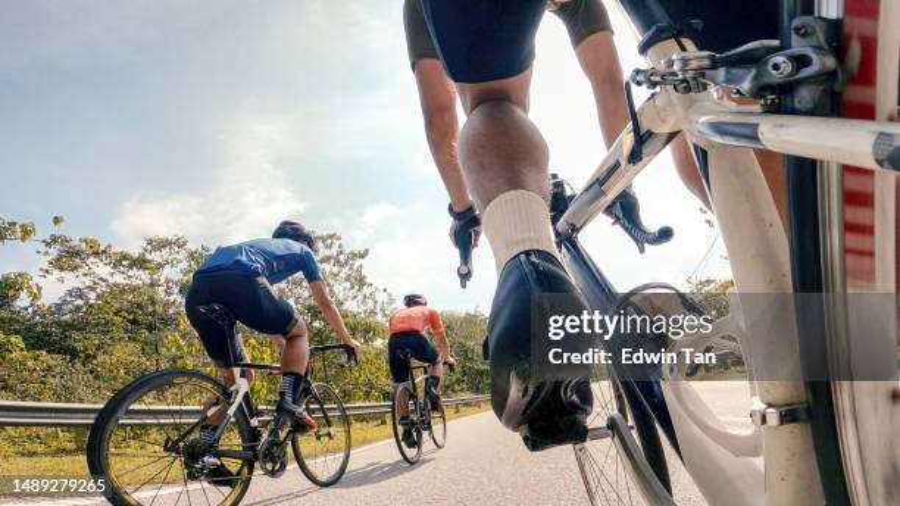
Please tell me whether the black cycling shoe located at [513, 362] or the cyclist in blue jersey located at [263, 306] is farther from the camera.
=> cyclist in blue jersey
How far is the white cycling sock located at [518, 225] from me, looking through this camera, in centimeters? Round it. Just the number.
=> 93
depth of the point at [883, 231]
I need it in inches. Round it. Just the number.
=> 25
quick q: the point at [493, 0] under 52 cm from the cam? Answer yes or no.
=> No.
